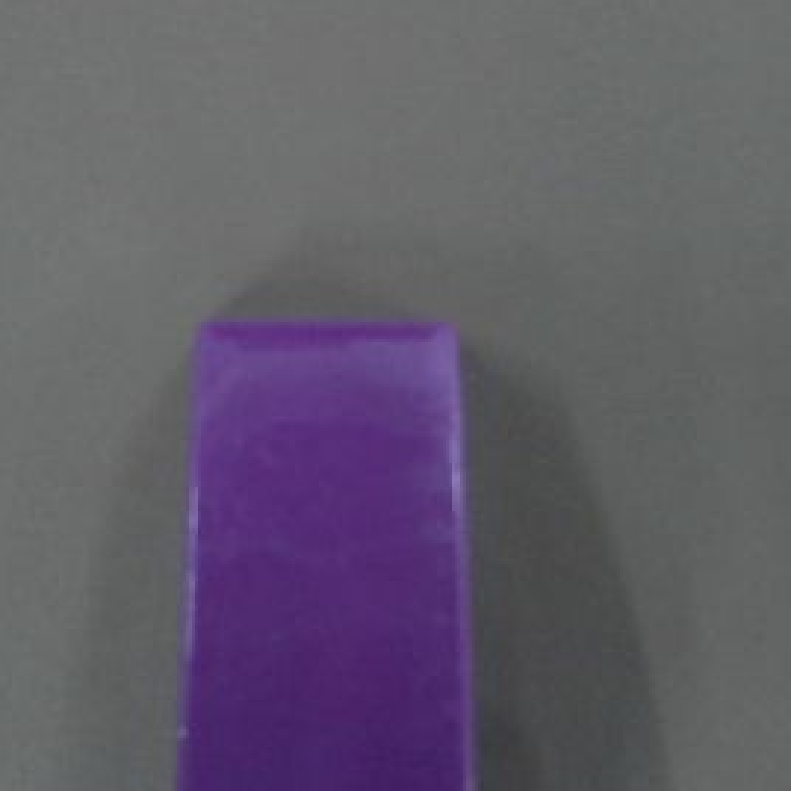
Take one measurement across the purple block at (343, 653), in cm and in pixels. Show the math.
Actual size: about 3.0 cm
Opposite edges: (187, 653), (470, 653)
Apparent size = 470 - 187 = 283 px
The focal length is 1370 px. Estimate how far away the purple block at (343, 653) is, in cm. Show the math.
Depth = focal length * actual size / apparent size = 1370 * 3.0 / 283 = 14.5 cm
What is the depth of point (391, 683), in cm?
14.6
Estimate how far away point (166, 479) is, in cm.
18.4
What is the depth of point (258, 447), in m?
0.15
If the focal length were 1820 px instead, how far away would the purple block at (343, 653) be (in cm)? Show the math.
Depth = focal length * actual size / apparent size = 1820 * 3.0 / 283 = 19.3 cm
